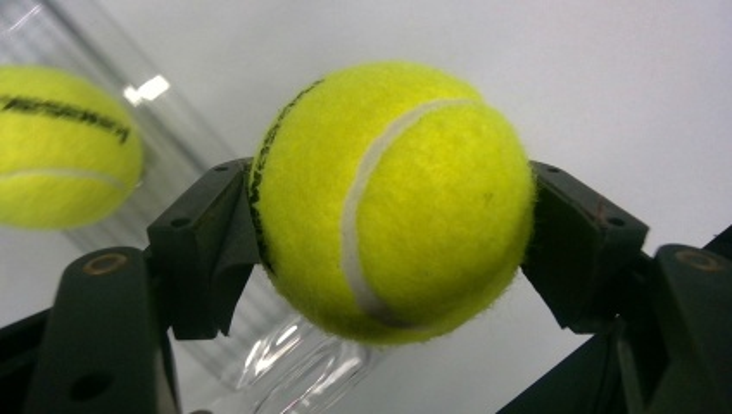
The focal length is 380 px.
Quick one: depth of point column 687, row 168? I need it in mm. A rough figure will do. Tell me briefly.
Point column 687, row 168 sits about 227 millimetres away.

Tell me if point column 727, row 206 is nearer to the camera than 130 millimetres.
No

Is point column 268, row 330 farther from the camera than point column 344, row 269?
Yes

Depth estimate for point column 368, row 287, please. I need it in mm. A rough figure will do. Tell me briefly.
Estimated at 78 millimetres.

